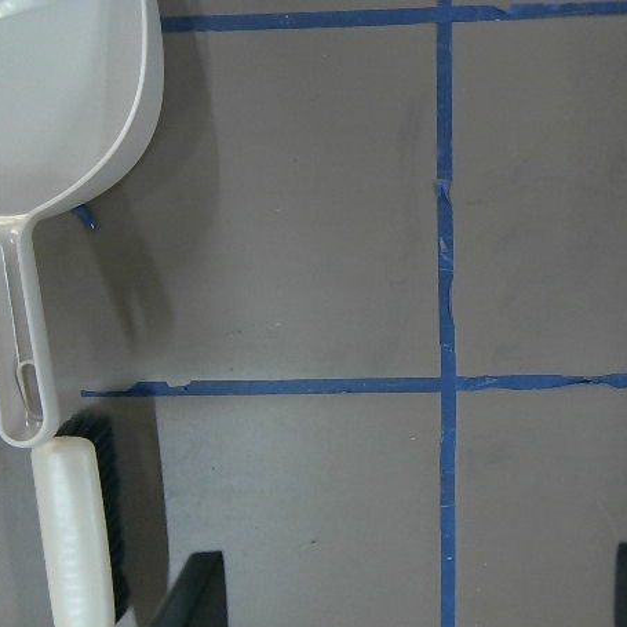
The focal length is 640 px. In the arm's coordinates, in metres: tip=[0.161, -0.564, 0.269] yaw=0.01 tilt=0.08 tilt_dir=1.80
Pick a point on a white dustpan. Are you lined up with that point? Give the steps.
White dustpan: pixel (44, 88)
Where the gripper would land: (394, 401)
Offset right in the picture ≈ -0.223 m
Offset up in the picture ≈ 0.211 m
Picture right, in the arm's axes = (cos(yaw), sin(yaw)) = (cos(0.01), sin(0.01)) = (1.000, 0.010)
Picture up, in the arm's axes = (-sin(yaw), cos(yaw)) = (-0.010, 1.000)
Move = offset right · picture right + offset up · picture up = -0.223 · (1.000, 0.010) + 0.211 · (-0.010, 1.000) = (-0.225, 0.209) m
Goal = tip + move = (0.161, -0.564) + (-0.225, 0.209) = (-0.064, -0.355) m
Length of the move = √((-0.225)² + 0.209²) = 0.307 m
Lined up (within 0.02 m)? 0.307 ≥ 0.02, so no
